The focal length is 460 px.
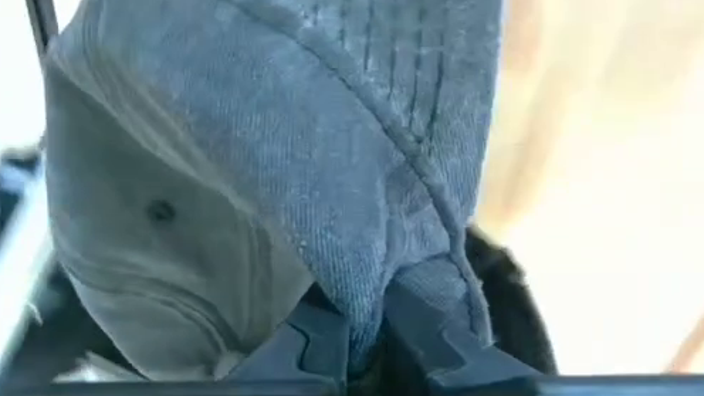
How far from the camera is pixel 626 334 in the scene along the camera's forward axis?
0.198 meters

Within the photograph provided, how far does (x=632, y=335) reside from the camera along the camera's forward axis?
197 mm

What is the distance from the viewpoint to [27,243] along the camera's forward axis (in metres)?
0.232

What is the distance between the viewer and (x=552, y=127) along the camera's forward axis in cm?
17.5

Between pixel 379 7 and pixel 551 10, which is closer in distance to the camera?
pixel 379 7

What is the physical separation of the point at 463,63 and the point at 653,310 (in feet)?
0.471

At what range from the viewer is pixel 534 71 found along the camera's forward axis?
0.169 m

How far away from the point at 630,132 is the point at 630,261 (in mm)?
52

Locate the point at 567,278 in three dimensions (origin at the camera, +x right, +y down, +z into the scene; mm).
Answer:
(89, 34, 197)

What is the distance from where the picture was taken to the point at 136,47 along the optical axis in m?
0.102

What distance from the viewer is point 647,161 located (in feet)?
0.555

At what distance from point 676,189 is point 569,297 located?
0.058 metres

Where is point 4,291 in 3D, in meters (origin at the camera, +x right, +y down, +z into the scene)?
(-0.181, 0.049, 0.225)

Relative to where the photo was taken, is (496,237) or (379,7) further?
(496,237)

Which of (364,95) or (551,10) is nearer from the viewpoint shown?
(364,95)

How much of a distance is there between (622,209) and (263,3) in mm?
151

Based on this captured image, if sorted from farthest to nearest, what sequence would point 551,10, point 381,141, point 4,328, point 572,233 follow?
point 4,328
point 572,233
point 551,10
point 381,141

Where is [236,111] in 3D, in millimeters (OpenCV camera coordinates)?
(-24, -18, 94)

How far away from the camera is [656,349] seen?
0.196 m

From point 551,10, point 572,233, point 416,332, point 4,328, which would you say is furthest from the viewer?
point 4,328

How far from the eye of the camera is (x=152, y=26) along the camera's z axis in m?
0.102

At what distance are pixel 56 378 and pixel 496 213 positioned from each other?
0.820ft

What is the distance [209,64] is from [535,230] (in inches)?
5.83
